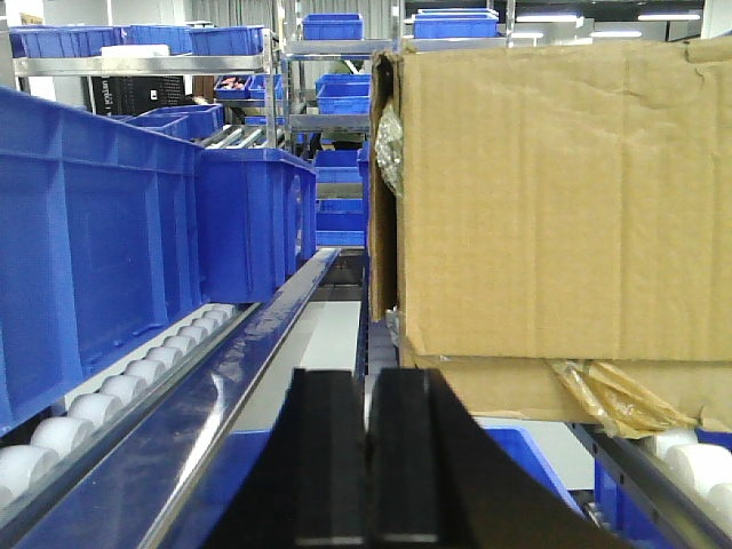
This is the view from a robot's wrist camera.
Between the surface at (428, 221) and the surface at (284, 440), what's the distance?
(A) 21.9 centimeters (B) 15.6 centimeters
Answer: (A)
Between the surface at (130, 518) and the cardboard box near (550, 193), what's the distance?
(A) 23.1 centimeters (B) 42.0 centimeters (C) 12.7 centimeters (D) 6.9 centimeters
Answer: (A)
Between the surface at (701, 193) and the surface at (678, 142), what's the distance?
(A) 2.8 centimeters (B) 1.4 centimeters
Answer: (A)
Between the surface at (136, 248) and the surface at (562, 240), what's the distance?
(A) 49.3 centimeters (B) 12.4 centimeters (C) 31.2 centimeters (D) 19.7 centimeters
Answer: (C)
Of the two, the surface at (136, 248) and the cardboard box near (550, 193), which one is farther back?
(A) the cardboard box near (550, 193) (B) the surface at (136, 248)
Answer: (B)
